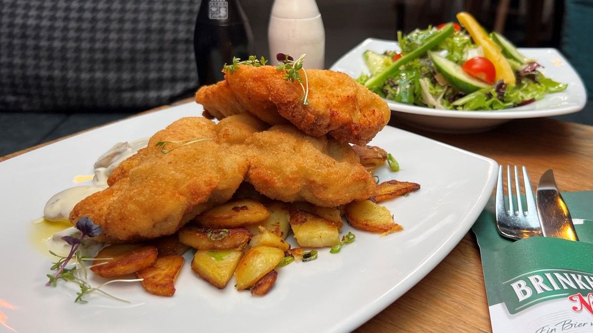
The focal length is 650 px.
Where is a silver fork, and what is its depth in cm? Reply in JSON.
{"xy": [520, 216], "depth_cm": 36.4}
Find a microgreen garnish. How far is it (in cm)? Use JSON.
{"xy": [79, 264], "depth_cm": 31.9}
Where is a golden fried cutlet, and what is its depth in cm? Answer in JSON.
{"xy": [219, 175], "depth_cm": 33.0}
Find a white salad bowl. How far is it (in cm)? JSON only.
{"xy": [478, 118], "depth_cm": 47.7}
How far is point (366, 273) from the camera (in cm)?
31.3
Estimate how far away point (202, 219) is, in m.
0.336
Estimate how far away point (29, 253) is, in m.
0.328
